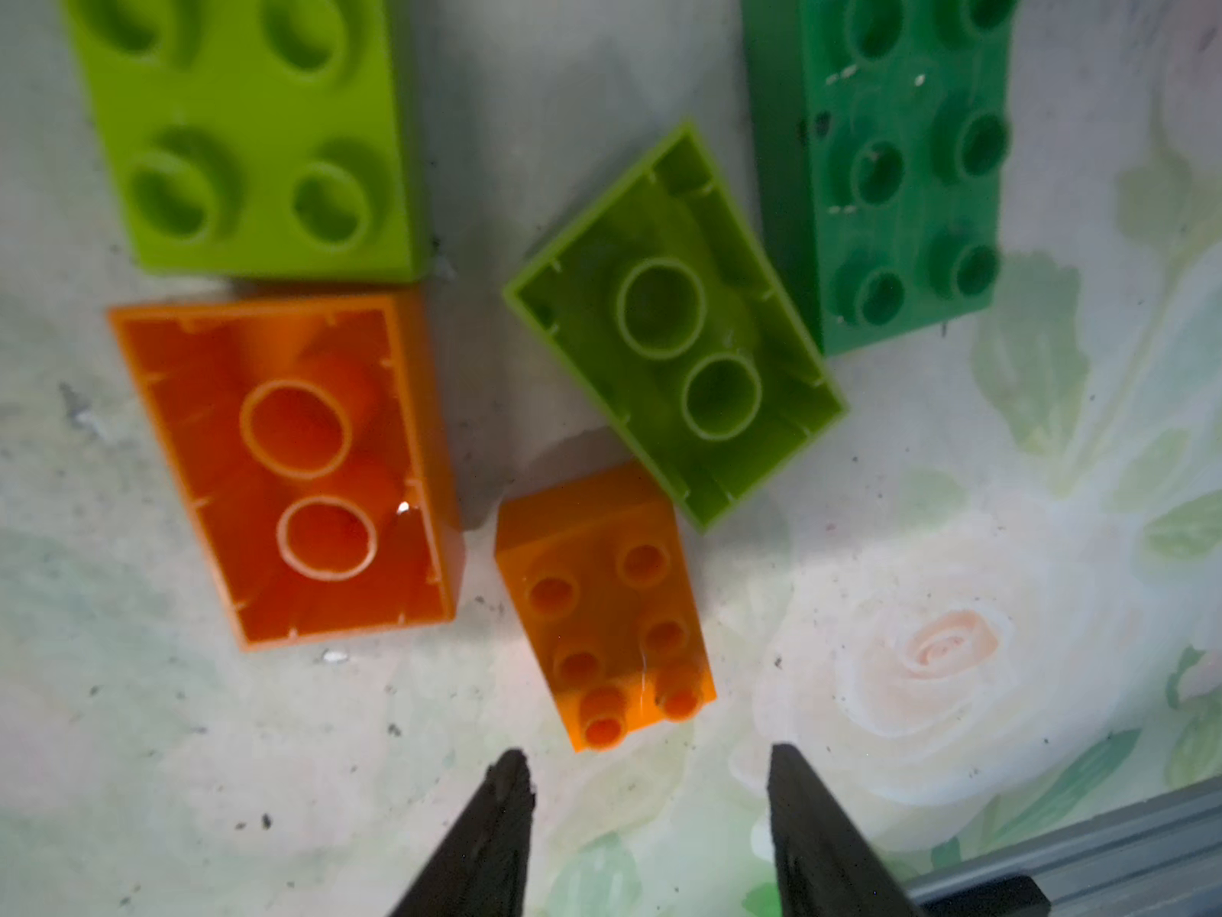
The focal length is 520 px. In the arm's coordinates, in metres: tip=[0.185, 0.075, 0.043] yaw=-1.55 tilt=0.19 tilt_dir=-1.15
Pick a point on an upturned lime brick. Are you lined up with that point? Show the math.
Upturned lime brick: pixel (674, 326)
Spot straight below the gripper: (632, 729)
Offset right in the image ≈ 0.006 m
Offset up in the image ≈ 0.072 m
Image right, in the arm's axes = (cos(yaw), sin(yaw)) = (cos(-1.55), sin(-1.55)) = (0.021, -1.000)
Image up, in the arm's axes = (-sin(yaw), cos(yaw)) = (1.000, 0.021)
Move = offset right · image right + offset up · image up = 0.006 · (0.021, -1.000) + 0.072 · (1.000, 0.021) = (0.072, -0.004) m
New position = tip + move = (0.185, 0.075) + (0.072, -0.004) = (0.257, 0.071) m
Length of the move = √(0.072² + (-0.004)²) = 0.072 m
Lined up (within 0.02 m)? 0.072 ≥ 0.02, so no
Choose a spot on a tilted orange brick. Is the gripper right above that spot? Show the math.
Tilted orange brick: pixel (605, 605)
Spot straight below the gripper: (632, 729)
Offset right in the image ≈ -0.004 m
Offset up in the image ≈ 0.026 m
Image right, in the arm's axes = (cos(yaw), sin(yaw)) = (cos(-1.55), sin(-1.55)) = (0.021, -1.000)
Image up, in the arm's axes = (-sin(yaw), cos(yaw)) = (1.000, 0.021)
Move = offset right · image right + offset up · image up = -0.004 · (0.021, -1.000) + 0.026 · (1.000, 0.021) = (0.026, 0.005) m
New position = tip + move = (0.185, 0.075) + (0.026, 0.005) = (0.211, 0.080) m
Length of the move = √(0.026² + 0.005²) = 0.026 m
Lined up (within 0.02 m)? 0.026 ≥ 0.02, so no
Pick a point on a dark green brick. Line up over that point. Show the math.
Dark green brick: pixel (895, 158)
Spot straight below the gripper: (632, 729)
Offset right in the image ≈ 0.038 m
Offset up in the image ≈ 0.093 m
Image right, in the arm's axes = (cos(yaw), sin(yaw)) = (cos(-1.55), sin(-1.55)) = (0.021, -1.000)
Image up, in the arm's axes = (-sin(yaw), cos(yaw)) = (1.000, 0.021)
Move = offset right · image right + offset up · image up = 0.038 · (0.021, -1.000) + 0.093 · (1.000, 0.021) = (0.094, -0.036) m
New position = tip + move = (0.185, 0.075) + (0.094, -0.036) = (0.279, 0.039) m
Length of the move = √(0.094² + (-0.036)²) = 0.101 m
Lined up to begin with (within 0.02 m)? 0.101 ≥ 0.02, so no
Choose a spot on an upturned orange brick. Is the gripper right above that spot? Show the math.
Upturned orange brick: pixel (295, 468)
Spot straight below the gripper: (632, 729)
Offset right in the image ≈ -0.048 m
Offset up in the image ≈ 0.056 m
Image right, in the arm's axes = (cos(yaw), sin(yaw)) = (cos(-1.55), sin(-1.55)) = (0.021, -1.000)
Image up, in the arm's axes = (-sin(yaw), cos(yaw)) = (1.000, 0.021)
Move = offset right · image right + offset up · image up = -0.048 · (0.021, -1.000) + 0.056 · (1.000, 0.021) = (0.055, 0.049) m
New position = tip + move = (0.185, 0.075) + (0.055, 0.049) = (0.240, 0.124) m
Length of the move = √(0.055² + 0.049²) = 0.074 m
Lined up (within 0.02 m)? 0.074 ≥ 0.02, so no
